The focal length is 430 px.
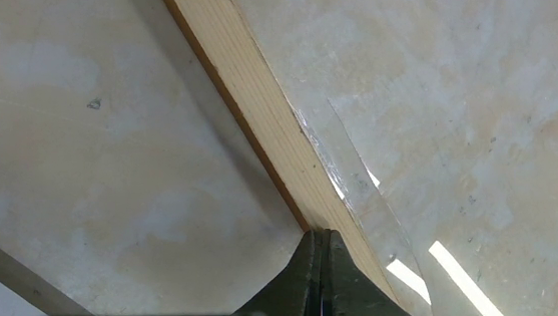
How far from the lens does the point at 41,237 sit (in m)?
0.143

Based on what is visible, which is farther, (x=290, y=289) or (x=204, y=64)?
(x=204, y=64)

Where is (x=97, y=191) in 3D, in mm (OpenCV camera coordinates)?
(-58, 11, 146)

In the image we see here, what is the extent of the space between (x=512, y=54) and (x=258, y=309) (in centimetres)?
16.6

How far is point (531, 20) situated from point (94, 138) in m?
0.183

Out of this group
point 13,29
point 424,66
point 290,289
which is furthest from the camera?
point 424,66

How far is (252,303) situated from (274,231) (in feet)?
0.257

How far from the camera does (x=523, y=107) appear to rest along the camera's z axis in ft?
0.620

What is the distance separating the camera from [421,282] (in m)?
0.186

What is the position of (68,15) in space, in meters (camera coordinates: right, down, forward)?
(-0.062, -0.042, 0.138)

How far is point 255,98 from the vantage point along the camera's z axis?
0.141m

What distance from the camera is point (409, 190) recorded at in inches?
7.00

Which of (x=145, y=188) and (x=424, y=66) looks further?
(x=424, y=66)

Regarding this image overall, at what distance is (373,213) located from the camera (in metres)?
0.175

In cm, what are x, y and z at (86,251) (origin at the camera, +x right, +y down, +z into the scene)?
(-6.3, 3.1, 14.7)

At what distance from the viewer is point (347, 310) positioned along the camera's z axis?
0.079m

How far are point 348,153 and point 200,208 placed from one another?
0.194 feet

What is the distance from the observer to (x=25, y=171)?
0.140m

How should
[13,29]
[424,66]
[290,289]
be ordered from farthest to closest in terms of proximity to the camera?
[424,66] → [13,29] → [290,289]

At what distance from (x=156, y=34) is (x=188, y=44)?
0.010m

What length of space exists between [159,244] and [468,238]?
13.3 cm

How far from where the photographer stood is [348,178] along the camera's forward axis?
0.170 m

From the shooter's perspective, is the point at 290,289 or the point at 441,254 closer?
the point at 290,289
